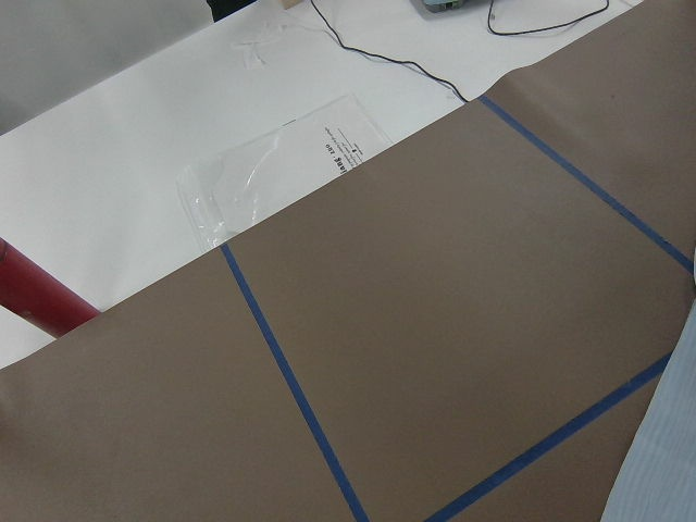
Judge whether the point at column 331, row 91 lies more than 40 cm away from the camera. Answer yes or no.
yes

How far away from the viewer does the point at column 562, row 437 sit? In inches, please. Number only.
17.7

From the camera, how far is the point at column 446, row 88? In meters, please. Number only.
0.870

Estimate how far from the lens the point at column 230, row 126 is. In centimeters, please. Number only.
94.0

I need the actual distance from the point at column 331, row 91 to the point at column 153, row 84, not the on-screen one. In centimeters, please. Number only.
40.9

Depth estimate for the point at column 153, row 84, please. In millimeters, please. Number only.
1068

